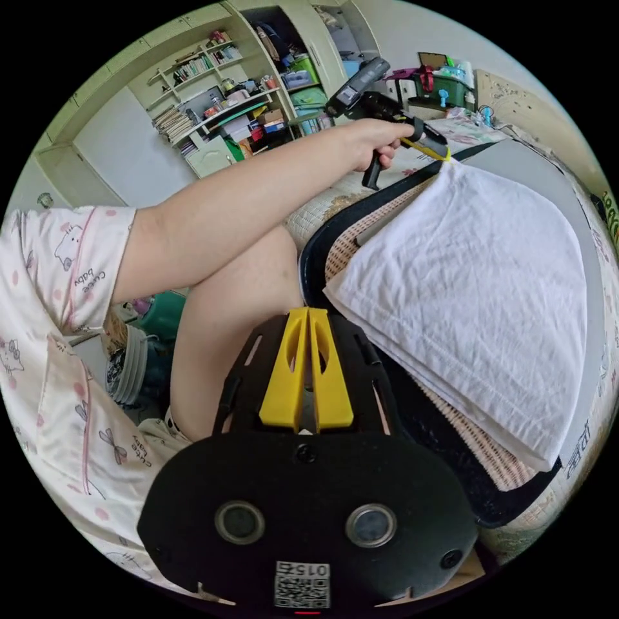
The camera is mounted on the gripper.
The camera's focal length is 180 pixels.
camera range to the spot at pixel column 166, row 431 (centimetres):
23.8
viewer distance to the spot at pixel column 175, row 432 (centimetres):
23.6
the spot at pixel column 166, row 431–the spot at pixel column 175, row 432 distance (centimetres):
2.9
